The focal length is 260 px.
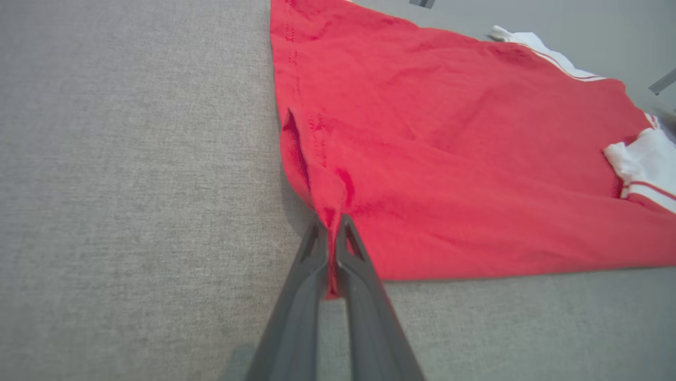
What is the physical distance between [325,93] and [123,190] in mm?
131

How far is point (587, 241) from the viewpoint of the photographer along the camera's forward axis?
16.7 cm

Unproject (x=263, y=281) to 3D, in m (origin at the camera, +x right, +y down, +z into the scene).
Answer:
(-0.033, 0.036, 0.115)

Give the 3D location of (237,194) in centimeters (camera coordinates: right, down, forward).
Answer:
(-5.1, -0.3, 13.0)

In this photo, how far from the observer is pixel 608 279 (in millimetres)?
174

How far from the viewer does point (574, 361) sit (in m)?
0.140

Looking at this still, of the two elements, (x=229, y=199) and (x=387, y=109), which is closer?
(x=229, y=199)

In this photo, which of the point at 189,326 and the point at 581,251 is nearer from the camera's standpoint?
the point at 189,326

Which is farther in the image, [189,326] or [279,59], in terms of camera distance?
[279,59]

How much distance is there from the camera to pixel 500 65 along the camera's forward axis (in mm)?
256

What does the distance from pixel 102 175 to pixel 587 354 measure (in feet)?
0.925

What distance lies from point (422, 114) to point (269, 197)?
12.9 centimetres

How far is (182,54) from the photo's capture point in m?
0.166

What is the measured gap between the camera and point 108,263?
0.333ft

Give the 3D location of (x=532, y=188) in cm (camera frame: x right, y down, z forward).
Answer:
(13.8, -0.9, 17.9)

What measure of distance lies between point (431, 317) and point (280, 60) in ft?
0.623

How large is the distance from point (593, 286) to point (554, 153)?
107 millimetres

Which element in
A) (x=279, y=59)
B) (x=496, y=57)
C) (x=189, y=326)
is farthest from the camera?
(x=496, y=57)

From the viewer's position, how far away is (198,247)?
114mm

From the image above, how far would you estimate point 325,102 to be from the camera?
17.4 cm

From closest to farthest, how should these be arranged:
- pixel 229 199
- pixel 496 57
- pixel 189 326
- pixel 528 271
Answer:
pixel 189 326 < pixel 229 199 < pixel 528 271 < pixel 496 57

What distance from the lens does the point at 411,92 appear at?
0.655 feet

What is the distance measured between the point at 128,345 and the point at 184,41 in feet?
0.609
